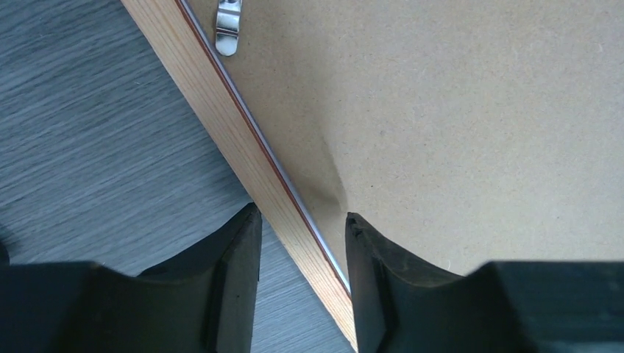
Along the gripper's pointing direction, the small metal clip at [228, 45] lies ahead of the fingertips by 1.1 inches.
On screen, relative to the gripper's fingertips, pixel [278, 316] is lower.
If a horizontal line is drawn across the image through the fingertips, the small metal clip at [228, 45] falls above it.
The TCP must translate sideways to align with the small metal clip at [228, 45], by 1.1 inches left.
